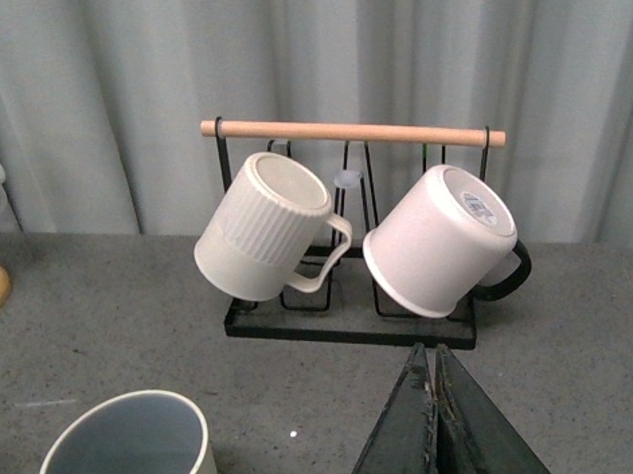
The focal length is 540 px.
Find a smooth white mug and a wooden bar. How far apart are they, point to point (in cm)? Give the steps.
Smooth white mug: at (450, 231), depth: about 37.6 cm
Wooden bar: at (230, 129), depth: about 44.2 cm
Difference in the image plane: about 19.2 cm
Depth difference = 44.2 - 37.6 = 6.6 cm
Distance = sqrt(difference in the image plane^2 + depth difference^2) = sqrt(19.2^2 + 6.6^2) = 20.3 cm
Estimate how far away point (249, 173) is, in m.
0.392
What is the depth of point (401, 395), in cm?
8.2
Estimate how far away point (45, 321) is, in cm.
49.7
